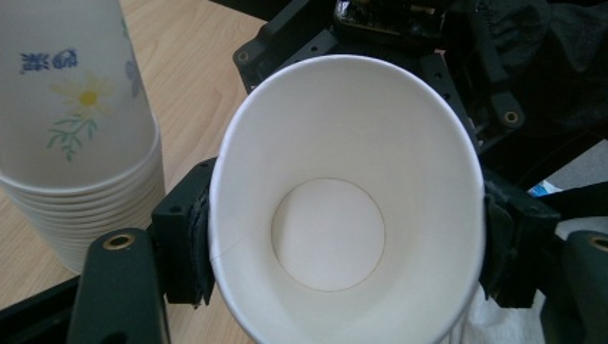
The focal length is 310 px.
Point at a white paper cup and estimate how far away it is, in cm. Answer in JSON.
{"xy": [347, 202], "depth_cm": 13.3}
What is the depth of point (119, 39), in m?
0.115
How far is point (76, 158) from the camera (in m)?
0.126
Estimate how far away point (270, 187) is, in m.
0.110
